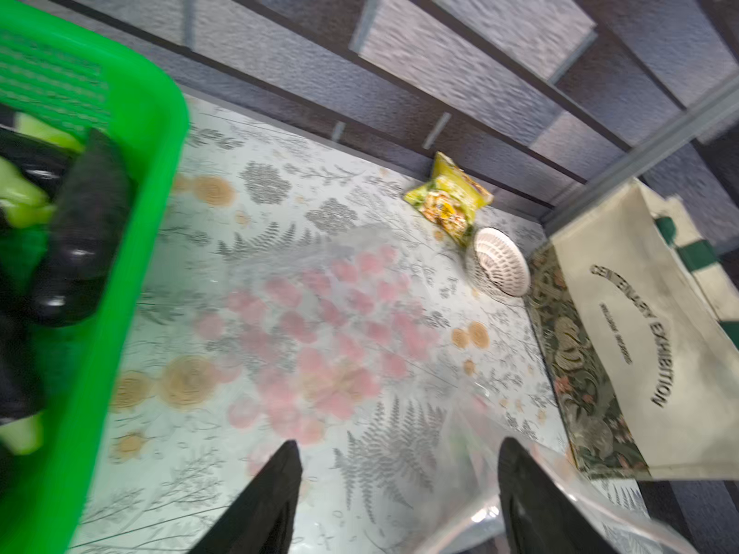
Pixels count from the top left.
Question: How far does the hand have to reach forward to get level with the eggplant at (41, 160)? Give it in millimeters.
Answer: 183 millimeters.

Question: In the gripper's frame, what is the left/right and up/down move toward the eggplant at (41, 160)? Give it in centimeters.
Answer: 26.6 centimeters left and 5.5 centimeters up.

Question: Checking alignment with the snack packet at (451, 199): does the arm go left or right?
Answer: Right.

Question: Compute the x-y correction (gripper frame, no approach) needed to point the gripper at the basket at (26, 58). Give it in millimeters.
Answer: 282 millimeters left and 119 millimeters up.

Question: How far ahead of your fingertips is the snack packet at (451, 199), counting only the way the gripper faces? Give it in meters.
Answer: 0.429 meters.

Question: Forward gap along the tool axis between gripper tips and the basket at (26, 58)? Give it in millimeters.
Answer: 220 millimeters.

